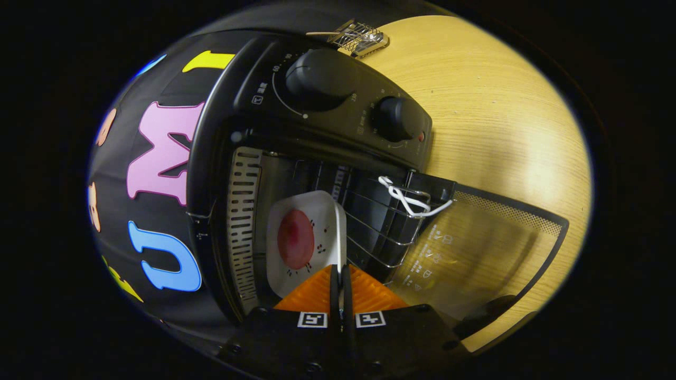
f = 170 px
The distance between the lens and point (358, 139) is 100 millimetres.
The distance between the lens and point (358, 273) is 126 millimetres.
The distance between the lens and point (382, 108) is 99 millimetres.
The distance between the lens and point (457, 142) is 146 millimetres.
